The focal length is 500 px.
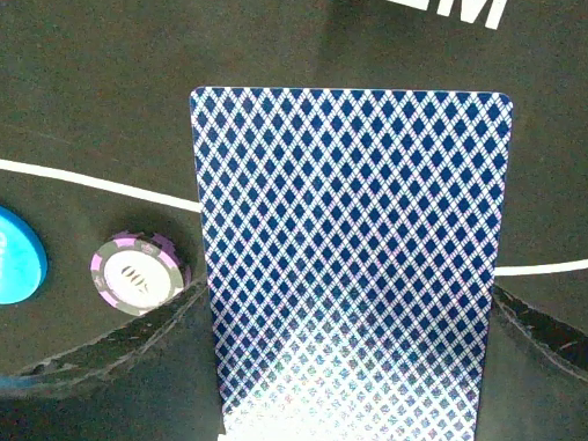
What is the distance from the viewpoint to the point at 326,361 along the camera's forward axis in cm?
11.5

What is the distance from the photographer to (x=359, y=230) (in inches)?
4.09

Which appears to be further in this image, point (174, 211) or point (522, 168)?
point (174, 211)

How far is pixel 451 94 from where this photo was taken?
92 mm

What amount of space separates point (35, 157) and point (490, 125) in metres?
0.184

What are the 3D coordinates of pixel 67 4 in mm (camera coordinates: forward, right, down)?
(180, -78, -75)

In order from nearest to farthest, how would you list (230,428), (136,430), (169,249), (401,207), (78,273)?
(136,430)
(401,207)
(230,428)
(169,249)
(78,273)

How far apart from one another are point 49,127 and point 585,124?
0.665ft

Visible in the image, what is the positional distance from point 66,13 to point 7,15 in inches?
0.86

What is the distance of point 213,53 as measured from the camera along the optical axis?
0.180m

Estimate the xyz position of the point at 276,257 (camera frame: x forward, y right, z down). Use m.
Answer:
(0.110, -0.004, 0.008)

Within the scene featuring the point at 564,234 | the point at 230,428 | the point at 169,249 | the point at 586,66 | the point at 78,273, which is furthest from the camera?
the point at 78,273

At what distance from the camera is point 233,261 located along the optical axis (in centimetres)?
11.3

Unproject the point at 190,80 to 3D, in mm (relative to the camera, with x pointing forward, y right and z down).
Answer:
(186, -37, -51)

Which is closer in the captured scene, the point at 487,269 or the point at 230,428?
the point at 487,269

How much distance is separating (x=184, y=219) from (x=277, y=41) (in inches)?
3.27

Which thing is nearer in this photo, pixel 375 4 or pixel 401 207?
pixel 401 207

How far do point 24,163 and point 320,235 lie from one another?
6.20 inches

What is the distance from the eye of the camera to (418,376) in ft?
0.368

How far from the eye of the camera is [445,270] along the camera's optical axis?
0.337 ft

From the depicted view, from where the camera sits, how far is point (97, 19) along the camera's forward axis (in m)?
0.181

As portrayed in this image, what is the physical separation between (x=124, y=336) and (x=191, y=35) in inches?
4.69

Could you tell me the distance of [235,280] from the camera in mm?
114
